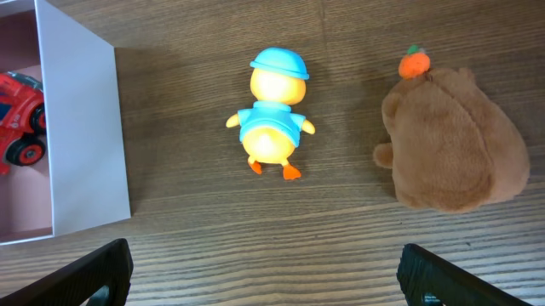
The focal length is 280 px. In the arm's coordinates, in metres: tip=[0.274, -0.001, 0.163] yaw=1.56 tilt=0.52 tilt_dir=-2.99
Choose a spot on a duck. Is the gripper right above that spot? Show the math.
Duck: at (271, 126)
Going straight down, the gripper lands at: (287, 203)
Offset right in the picture ≈ -0.012 m
Offset up in the picture ≈ 0.067 m
Picture right, in the arm's axes = (cos(yaw), sin(yaw)) = (cos(1.56), sin(1.56)) = (0.011, 1.000)
Picture up, in the arm's axes = (-sin(yaw), cos(yaw)) = (-1.000, 0.011)
Move = offset right · picture right + offset up · picture up = -0.012 · (0.011, 1.000) + 0.067 · (-1.000, 0.011) = (-0.067, -0.011) m
New position = tip + move = (0.274, -0.001) + (-0.067, -0.011) = (0.207, -0.012) m
Distance to move = √((-0.067)² + (-0.011)²) = 0.068 m
Lined up (within 0.02 m)? 0.068 ≥ 0.02, so no
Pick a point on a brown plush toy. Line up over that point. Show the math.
Brown plush toy: at (455, 155)
Going straight down, the gripper lands at: (287, 203)
Offset right in the picture ≈ 0.112 m
Offset up in the picture ≈ 0.040 m
Picture right, in the arm's axes = (cos(yaw), sin(yaw)) = (cos(1.56), sin(1.56)) = (0.011, 1.000)
Picture up, in the arm's axes = (-sin(yaw), cos(yaw)) = (-1.000, 0.011)
Move = offset right · picture right + offset up · picture up = 0.112 · (0.011, 1.000) + 0.040 · (-1.000, 0.011) = (-0.039, 0.112) m
New position = tip + move = (0.274, -0.001) + (-0.039, 0.112) = (0.235, 0.111) m
Distance to move = √((-0.039)² + 0.112²) = 0.119 m
Already lined up (within 0.02 m)? 0.119 ≥ 0.02, so no
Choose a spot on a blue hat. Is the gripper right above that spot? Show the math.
Blue hat: at (277, 59)
Going straight down, the gripper lands at: (287, 203)
Offset right in the picture ≈ -0.007 m
Offset up in the picture ≈ 0.125 m
Picture right, in the arm's axes = (cos(yaw), sin(yaw)) = (cos(1.56), sin(1.56)) = (0.011, 1.000)
Picture up, in the arm's axes = (-sin(yaw), cos(yaw)) = (-1.000, 0.011)
Move = offset right · picture right + offset up · picture up = -0.007 · (0.011, 1.000) + 0.125 · (-1.000, 0.011) = (-0.125, -0.006) m
New position = tip + move = (0.274, -0.001) + (-0.125, -0.006) = (0.149, -0.007) m
Distance to move = √((-0.125)² + (-0.006)²) = 0.125 m
Lined up (within 0.02 m)? 0.125 ≥ 0.02, so no
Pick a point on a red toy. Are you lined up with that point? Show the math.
Red toy: at (21, 94)
Going straight down, the gripper lands at: (287, 203)
Offset right in the picture ≈ -0.260 m
Offset up in the picture ≈ 0.104 m
Picture right, in the arm's axes = (cos(yaw), sin(yaw)) = (cos(1.56), sin(1.56)) = (0.011, 1.000)
Picture up, in the arm's axes = (-sin(yaw), cos(yaw)) = (-1.000, 0.011)
Move = offset right · picture right + offset up · picture up = -0.260 · (0.011, 1.000) + 0.104 · (-1.000, 0.011) = (-0.107, -0.259) m
New position = tip + move = (0.274, -0.001) + (-0.107, -0.259) = (0.167, -0.260) m
Distance to move = √((-0.107)² + (-0.259)²) = 0.280 m
Lined up (within 0.02 m)? 0.280 ≥ 0.02, so no
